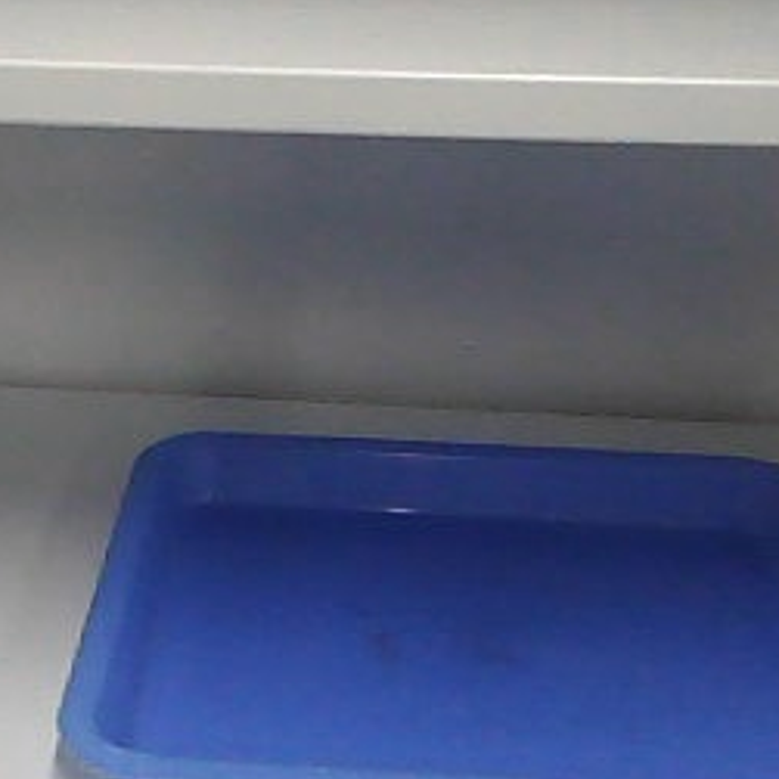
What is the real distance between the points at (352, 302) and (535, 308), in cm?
10.5
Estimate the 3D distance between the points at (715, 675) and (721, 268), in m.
0.292
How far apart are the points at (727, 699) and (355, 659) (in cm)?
15.4
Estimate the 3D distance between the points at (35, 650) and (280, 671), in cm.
10.8
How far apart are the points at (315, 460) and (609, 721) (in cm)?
22.3
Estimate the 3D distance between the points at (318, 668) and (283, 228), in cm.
31.9
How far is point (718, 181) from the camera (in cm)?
83.5
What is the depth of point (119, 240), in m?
0.889
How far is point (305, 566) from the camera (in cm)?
71.6
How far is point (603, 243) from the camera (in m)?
0.852
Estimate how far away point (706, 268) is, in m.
0.857
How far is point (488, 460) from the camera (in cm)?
77.0
